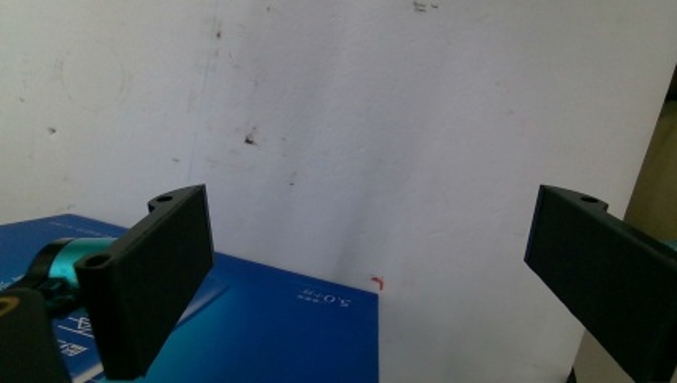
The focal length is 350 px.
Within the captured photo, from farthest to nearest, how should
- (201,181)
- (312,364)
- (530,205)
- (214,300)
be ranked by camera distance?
(201,181), (530,205), (214,300), (312,364)

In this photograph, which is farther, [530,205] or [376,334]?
[530,205]

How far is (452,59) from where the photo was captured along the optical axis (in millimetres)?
225

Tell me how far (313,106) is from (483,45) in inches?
4.59

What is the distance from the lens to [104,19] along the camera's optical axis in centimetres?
24.6

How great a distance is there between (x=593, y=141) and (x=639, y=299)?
19.5cm

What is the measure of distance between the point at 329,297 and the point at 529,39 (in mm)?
208

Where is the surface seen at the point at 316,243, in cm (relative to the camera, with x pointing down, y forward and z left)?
(3.7, 24.7, 1.5)

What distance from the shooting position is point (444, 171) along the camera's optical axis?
23.3 centimetres

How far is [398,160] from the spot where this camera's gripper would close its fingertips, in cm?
12.9

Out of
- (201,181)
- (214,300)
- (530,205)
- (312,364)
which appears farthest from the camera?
(201,181)

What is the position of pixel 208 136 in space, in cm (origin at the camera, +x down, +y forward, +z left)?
(-3.9, 24.7, 9.3)

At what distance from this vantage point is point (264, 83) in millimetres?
239

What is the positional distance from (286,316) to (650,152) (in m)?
0.294

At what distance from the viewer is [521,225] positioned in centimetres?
23.2

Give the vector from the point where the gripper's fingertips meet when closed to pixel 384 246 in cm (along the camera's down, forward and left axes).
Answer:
(3.1, 12.9, -2.2)

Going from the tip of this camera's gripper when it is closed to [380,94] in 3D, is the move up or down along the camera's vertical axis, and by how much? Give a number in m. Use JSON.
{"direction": "up", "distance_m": 0.072}

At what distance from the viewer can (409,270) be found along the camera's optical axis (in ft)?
0.797

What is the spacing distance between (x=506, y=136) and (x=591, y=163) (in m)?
0.057

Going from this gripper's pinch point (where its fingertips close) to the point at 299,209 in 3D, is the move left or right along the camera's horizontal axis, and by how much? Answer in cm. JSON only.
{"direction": "left", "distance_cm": 3.7}

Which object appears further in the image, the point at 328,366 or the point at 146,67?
the point at 146,67

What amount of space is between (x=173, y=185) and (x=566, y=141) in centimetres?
27.2

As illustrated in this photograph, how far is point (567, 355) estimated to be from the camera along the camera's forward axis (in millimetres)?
239

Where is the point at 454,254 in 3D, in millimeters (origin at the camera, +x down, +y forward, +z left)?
(43, 239, -80)

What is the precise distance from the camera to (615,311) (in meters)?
0.072

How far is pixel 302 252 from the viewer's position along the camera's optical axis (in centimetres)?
24.9
